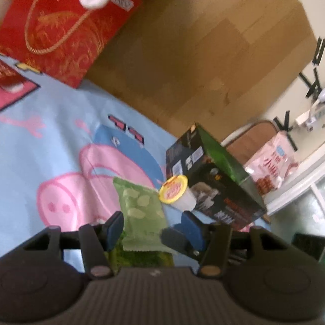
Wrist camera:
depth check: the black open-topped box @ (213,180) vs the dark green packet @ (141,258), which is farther black open-topped box
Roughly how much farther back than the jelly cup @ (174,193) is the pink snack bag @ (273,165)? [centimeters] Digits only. 24.6
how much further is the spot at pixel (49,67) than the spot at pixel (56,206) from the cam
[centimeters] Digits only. 10.1
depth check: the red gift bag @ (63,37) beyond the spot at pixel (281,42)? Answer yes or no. No
